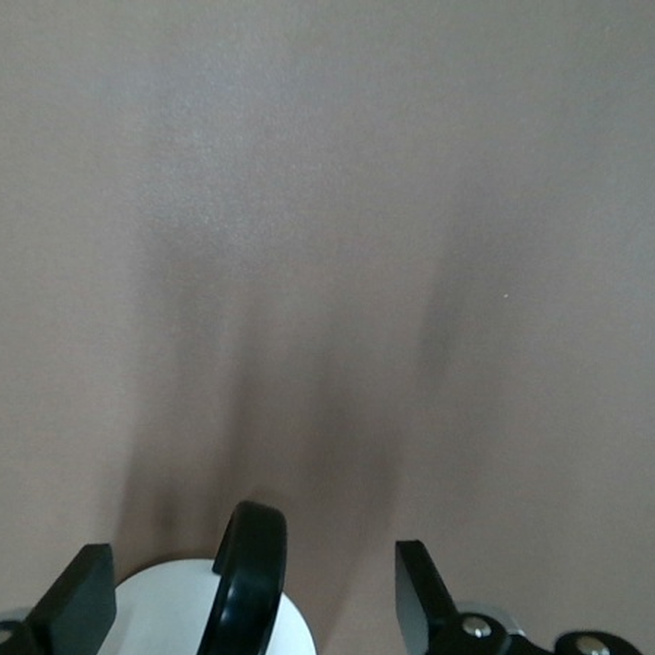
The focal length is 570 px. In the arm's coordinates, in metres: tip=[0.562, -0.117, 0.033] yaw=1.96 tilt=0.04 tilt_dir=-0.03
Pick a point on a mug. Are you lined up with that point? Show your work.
Mug: pixel (209, 629)
Going straight down, the gripper lands at: (255, 557)
Gap right in the image ≈ -0.010 m
Gap up in the image ≈ -0.007 m
Image right, in the arm's axes = (cos(yaw), sin(yaw)) = (cos(1.96), sin(1.96)) = (-0.379, 0.925)
Image up, in the arm's axes = (-sin(yaw), cos(yaw)) = (-0.925, -0.379)
Move = gap right × image right + gap up × image up = -0.010 × (-0.379, 0.925) + (-0.007) × (-0.925, -0.379) = (0.010, -0.007) m
New position = tip + move = (0.562, -0.117) + (0.010, -0.007) = (0.572, -0.124) m
Length of the move = √(0.010² + (-0.007)²) = 0.012 m
Lined up (within 0.02 m)? 0.012 < 0.02, so yes
